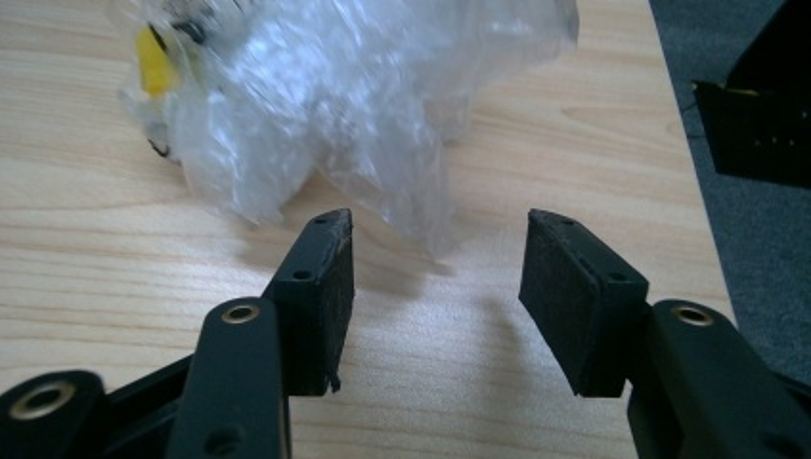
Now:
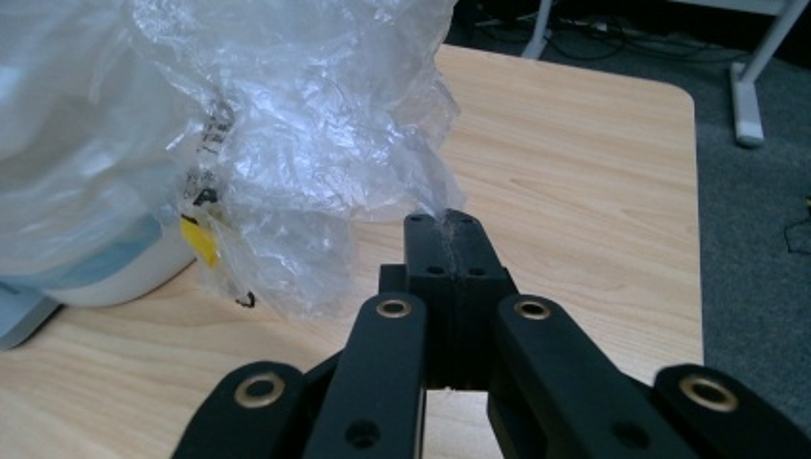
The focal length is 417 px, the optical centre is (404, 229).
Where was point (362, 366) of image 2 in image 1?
on the gripper
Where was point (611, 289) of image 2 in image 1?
hidden
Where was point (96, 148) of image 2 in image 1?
out of view
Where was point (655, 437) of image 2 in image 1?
on the gripper
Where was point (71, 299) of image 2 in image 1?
out of view
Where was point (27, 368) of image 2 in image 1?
out of view
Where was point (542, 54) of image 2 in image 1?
out of view
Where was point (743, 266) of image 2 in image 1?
hidden
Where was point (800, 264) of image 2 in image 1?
[691, 149]
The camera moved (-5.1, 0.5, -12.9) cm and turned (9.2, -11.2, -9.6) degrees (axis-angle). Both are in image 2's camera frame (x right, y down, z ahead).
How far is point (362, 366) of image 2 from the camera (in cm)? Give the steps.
Same point in image 1: it moves with the camera, so can't triangulate
Depth by eye ≈ 5.9 cm
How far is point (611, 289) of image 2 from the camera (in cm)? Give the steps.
Same point in image 1: hidden, so can't triangulate
Depth by eye ≈ 23.9 cm
